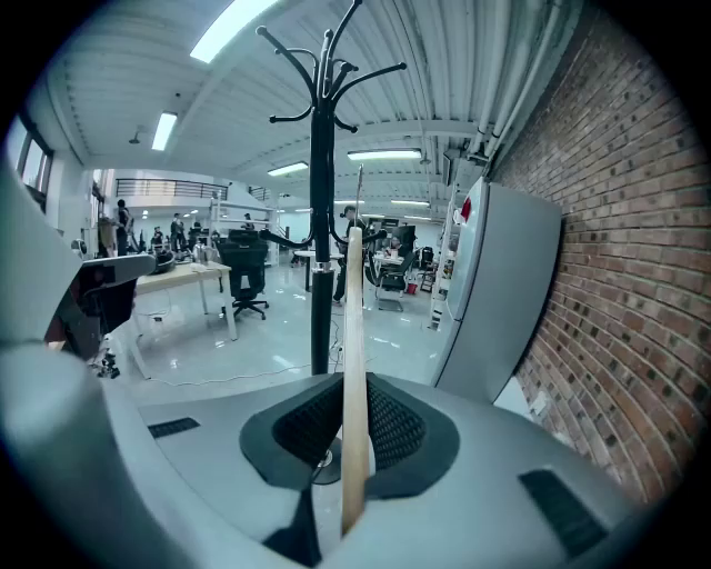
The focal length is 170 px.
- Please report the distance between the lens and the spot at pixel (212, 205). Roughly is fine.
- ~295 centimeters.
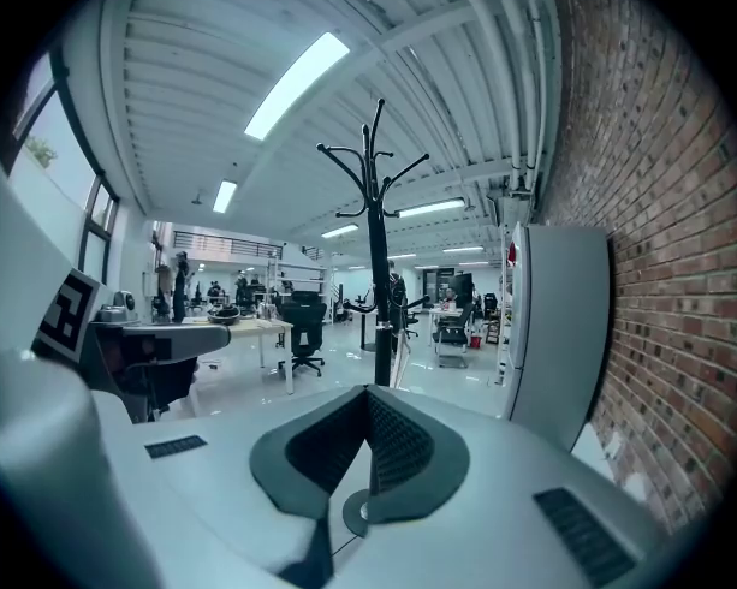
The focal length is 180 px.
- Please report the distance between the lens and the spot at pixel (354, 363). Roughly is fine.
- ~270 centimeters.
